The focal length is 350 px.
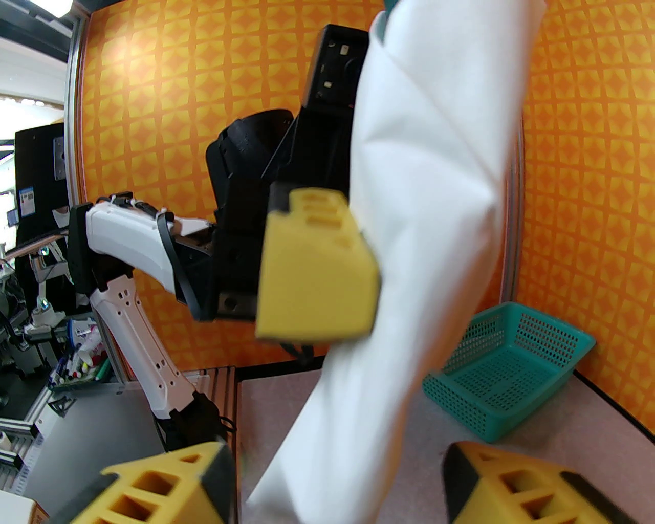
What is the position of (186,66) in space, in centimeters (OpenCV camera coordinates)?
(-29.8, -43.6, 53.7)

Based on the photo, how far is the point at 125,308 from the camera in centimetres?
37.7

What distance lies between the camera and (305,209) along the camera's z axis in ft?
0.295

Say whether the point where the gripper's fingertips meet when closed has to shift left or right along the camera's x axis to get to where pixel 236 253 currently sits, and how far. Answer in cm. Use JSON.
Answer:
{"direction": "left", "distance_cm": 4.4}

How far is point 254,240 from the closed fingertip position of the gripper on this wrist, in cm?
9.4

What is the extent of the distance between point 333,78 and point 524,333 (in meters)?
0.764

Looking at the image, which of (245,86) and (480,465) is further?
(245,86)

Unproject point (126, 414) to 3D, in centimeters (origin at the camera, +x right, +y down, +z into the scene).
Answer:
(-43.8, 28.1, 58.3)

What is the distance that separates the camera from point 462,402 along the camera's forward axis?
50.4 centimetres

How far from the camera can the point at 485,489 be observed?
0.203ft

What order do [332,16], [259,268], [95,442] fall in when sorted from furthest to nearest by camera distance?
[332,16]
[95,442]
[259,268]

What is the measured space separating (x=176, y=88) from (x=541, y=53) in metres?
0.811

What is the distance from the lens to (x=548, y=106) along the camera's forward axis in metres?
0.578

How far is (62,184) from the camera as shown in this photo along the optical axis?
595mm

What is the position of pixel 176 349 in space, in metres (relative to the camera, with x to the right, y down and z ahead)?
(-0.362, 0.157, 0.727)

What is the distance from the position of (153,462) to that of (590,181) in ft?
2.538

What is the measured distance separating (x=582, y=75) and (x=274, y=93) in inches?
25.70

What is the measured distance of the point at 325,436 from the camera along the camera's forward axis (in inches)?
3.20

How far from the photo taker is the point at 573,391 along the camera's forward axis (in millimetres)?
548

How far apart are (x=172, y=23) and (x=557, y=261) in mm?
1006

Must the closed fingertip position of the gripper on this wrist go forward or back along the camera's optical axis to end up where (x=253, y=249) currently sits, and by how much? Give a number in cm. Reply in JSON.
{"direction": "forward", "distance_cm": 5.7}

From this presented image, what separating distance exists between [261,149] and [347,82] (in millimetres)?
91

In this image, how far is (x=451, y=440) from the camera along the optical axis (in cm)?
50.6

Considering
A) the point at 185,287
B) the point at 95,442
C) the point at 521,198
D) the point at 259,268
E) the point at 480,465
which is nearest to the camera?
the point at 480,465

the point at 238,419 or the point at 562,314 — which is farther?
the point at 562,314

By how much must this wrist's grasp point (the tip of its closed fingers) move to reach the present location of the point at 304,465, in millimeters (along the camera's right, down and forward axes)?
(-10, 3, -3)

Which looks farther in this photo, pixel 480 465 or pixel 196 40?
pixel 196 40
